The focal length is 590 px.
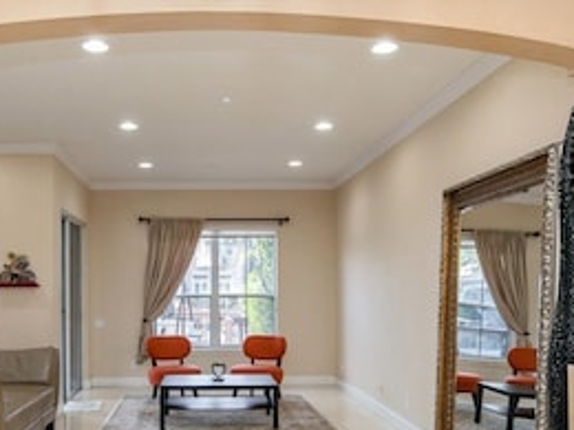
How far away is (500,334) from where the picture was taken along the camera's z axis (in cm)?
404

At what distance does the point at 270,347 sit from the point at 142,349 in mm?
1816

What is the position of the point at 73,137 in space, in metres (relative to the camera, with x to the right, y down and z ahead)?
(-2.09, -0.73, 5.59)

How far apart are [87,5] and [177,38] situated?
3.54ft

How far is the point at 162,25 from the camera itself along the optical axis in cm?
261

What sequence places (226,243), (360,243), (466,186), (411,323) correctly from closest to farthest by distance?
(466,186)
(411,323)
(360,243)
(226,243)

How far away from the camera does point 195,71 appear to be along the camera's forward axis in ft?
13.3

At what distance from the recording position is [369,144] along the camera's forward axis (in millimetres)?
6267

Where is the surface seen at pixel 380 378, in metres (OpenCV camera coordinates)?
(0.95, 1.73, 6.11)

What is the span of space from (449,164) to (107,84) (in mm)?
2617

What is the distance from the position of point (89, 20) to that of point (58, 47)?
4.06 feet

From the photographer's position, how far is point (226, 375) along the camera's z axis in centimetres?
590

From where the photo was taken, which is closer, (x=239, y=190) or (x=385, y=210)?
(x=385, y=210)

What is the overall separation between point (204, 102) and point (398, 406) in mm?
3336

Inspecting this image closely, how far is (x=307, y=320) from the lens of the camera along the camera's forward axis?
8.11 metres

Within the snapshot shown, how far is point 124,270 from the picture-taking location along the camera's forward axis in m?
7.78

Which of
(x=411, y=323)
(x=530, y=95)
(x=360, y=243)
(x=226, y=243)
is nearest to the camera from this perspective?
(x=530, y=95)

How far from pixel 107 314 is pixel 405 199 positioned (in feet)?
14.2

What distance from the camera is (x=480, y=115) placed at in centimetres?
430

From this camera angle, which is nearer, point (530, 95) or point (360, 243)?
point (530, 95)

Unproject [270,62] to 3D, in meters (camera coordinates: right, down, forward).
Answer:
(-0.14, -0.96, 3.97)

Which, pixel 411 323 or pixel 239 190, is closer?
pixel 411 323

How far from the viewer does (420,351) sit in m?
5.10
